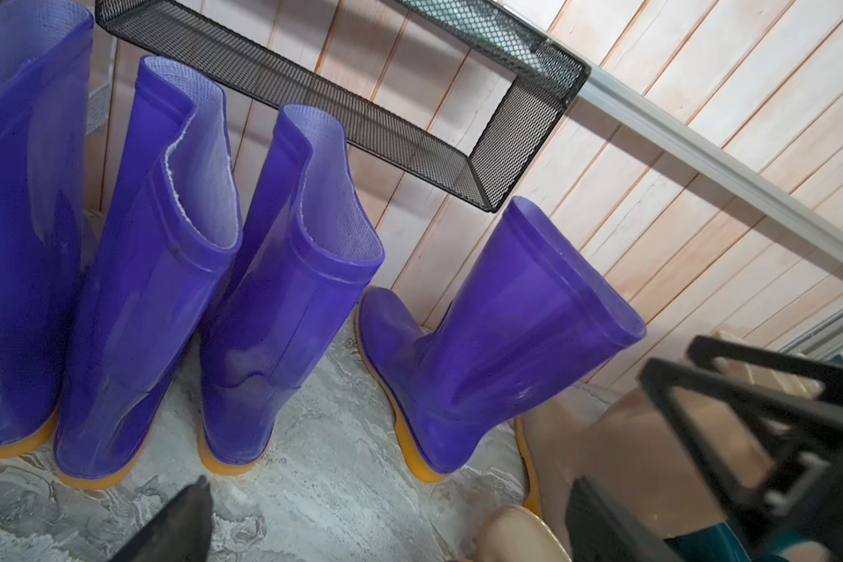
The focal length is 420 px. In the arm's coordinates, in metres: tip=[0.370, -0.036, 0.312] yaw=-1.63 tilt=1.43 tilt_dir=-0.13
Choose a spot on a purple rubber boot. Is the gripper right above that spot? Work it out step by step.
Purple rubber boot: pixel (536, 322)
Where the gripper would land: below the picture
Gap right in the picture: about 0.178 m
Gap up in the picture: about 0.209 m
Picture right, in the arm's axes = (cos(yaw), sin(yaw)) = (cos(-1.63), sin(-1.63)) = (-0.059, -0.998)
Picture up, in the arm's axes = (-sin(yaw), cos(yaw)) = (0.998, -0.059)
Move = gap right * picture right + gap up * picture up = 0.178 * (-0.059, -0.998) + 0.209 * (0.998, -0.059) = (0.198, -0.190) m
Goal = tip + move = (0.370, -0.036) + (0.198, -0.190) = (0.568, -0.226) m
Distance to move = sqrt(0.198^2 + (-0.190)^2) = 0.274 m
Lined up (within 0.02 m)? 0.274 >= 0.02, so no
